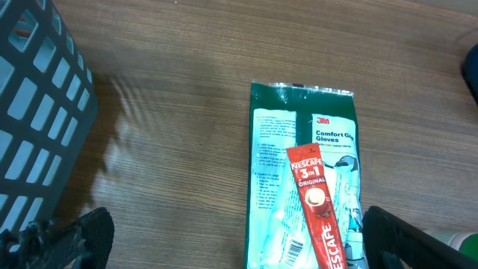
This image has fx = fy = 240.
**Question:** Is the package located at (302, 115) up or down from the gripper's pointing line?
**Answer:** Down.

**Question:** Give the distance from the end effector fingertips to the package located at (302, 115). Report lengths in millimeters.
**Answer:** 219 mm.

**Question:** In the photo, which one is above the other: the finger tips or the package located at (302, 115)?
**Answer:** The package located at (302, 115).

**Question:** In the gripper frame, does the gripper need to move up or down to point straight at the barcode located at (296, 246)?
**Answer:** Down.

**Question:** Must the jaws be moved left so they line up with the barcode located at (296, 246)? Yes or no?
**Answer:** No.

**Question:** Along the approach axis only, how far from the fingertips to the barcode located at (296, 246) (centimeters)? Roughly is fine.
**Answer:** 8 cm.

